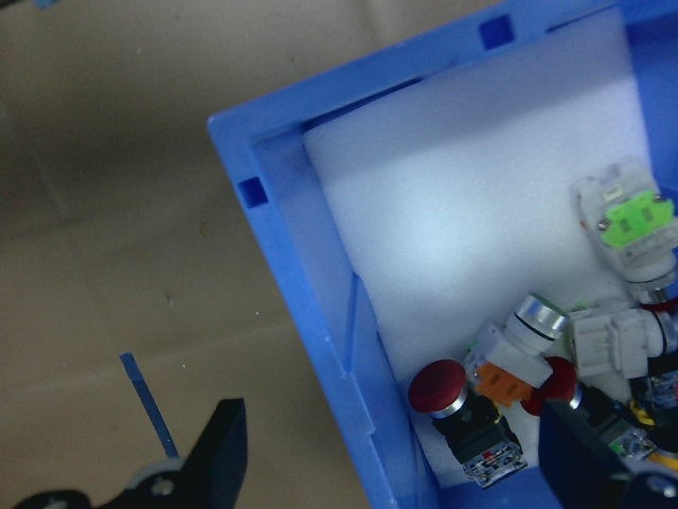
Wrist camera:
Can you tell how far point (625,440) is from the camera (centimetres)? It's about 28.8 cm away.
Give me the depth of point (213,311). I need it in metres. Depth: 0.341 m.
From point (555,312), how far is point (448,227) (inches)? I'd say 3.0 in.
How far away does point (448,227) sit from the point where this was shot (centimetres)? 29.5 cm from the camera.
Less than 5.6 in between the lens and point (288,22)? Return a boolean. False
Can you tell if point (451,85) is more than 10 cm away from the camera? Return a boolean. True
